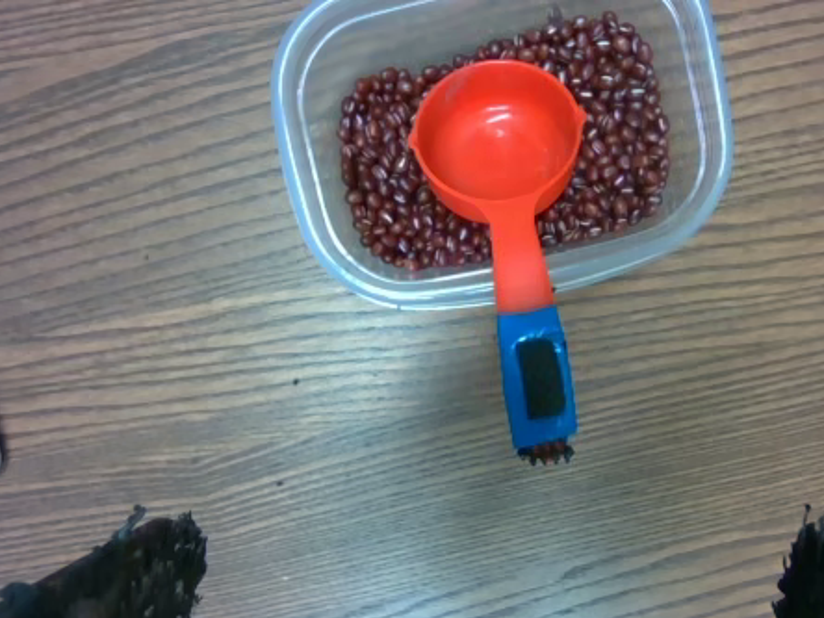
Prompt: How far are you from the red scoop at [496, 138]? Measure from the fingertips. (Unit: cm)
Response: 19.2

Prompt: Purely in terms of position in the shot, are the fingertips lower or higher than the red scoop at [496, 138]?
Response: lower

